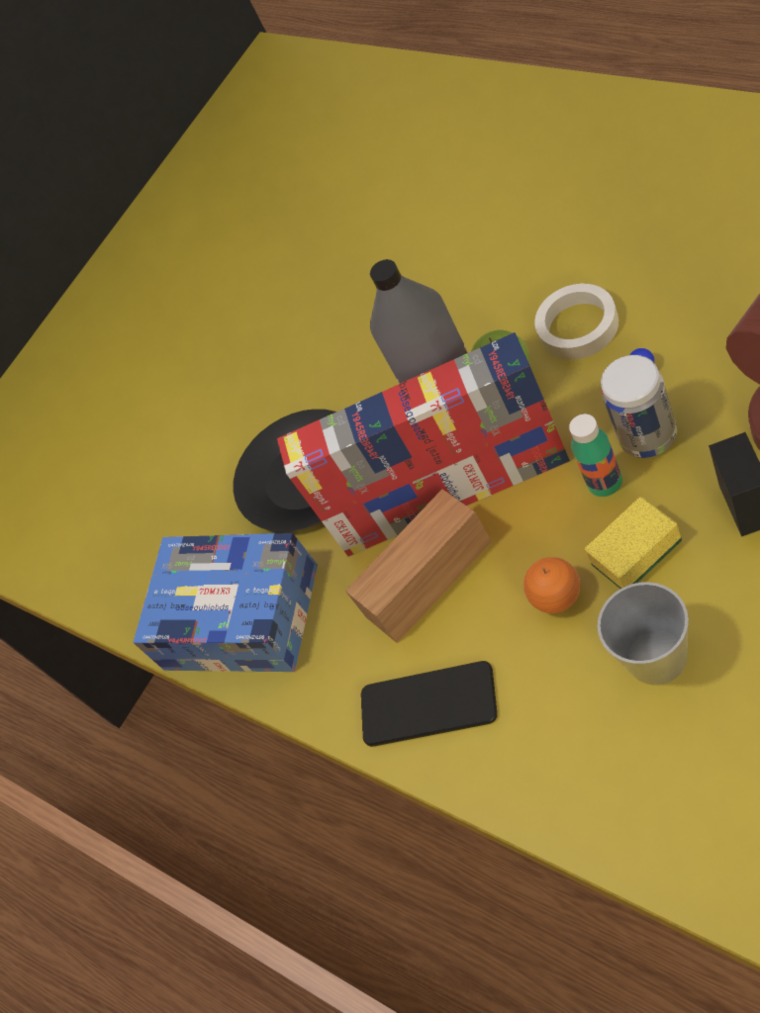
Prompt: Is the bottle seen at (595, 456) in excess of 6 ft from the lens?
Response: no

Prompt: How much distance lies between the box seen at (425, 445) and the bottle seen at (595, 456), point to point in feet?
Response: approximately 0.6 ft

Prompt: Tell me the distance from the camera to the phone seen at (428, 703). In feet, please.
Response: approximately 4.8 ft

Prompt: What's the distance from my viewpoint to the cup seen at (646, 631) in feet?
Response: approximately 4.7 ft

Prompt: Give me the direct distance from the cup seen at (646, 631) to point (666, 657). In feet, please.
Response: approximately 0.3 ft

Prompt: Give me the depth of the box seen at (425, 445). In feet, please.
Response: approximately 4.9 ft

